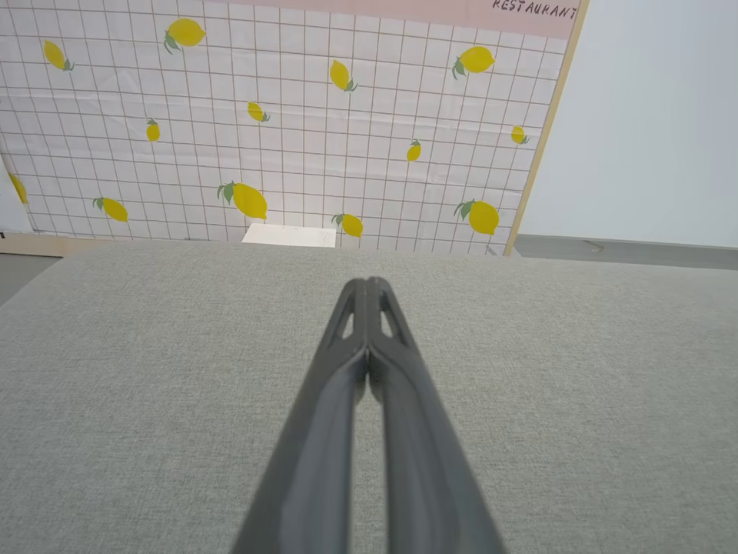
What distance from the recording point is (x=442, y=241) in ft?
3.31

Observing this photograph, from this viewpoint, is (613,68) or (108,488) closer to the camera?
(108,488)

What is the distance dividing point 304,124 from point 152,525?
0.79 m

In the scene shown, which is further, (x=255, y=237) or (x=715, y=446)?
(x=255, y=237)

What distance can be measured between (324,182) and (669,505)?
823 mm

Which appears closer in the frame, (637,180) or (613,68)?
(613,68)

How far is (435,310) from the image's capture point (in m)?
0.36

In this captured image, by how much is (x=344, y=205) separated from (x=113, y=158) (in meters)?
0.56

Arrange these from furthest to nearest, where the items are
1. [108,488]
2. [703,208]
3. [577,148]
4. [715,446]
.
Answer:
[703,208] → [577,148] → [715,446] → [108,488]

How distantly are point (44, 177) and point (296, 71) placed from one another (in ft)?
2.21

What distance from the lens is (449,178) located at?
0.92 metres

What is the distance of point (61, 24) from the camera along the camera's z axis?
682 millimetres

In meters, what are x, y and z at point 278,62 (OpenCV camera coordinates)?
(-0.188, -0.445, 0.754)

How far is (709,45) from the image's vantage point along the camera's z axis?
93.8cm

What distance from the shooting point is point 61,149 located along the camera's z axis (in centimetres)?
82.2

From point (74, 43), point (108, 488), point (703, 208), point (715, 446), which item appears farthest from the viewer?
point (703, 208)

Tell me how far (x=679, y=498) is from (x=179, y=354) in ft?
1.14

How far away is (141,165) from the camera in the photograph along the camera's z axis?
0.86 meters

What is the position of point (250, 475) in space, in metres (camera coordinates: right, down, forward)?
(-0.069, 0.115, 0.217)

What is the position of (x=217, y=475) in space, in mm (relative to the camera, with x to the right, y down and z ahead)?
(-87, 114, 215)

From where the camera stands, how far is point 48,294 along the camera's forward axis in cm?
35.0

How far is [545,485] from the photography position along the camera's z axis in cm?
22.7

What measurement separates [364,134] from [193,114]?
1.255ft
